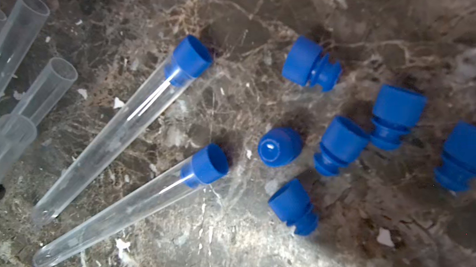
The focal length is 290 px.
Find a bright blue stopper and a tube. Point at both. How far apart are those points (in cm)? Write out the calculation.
Bright blue stopper: pixel (345, 140), depth: about 10.6 cm
Tube: pixel (187, 63), depth: about 12.8 cm
Difference across the image: about 7.1 cm
Depth difference = 12.8 - 10.6 = 2.2 cm
Total distance = sqrt(difference across the image^2 + depth difference^2) = sqrt(7.1^2 + 2.2^2) = 7.4 cm
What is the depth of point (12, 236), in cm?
22.0
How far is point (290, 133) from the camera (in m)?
0.12
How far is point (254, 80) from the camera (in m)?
0.13
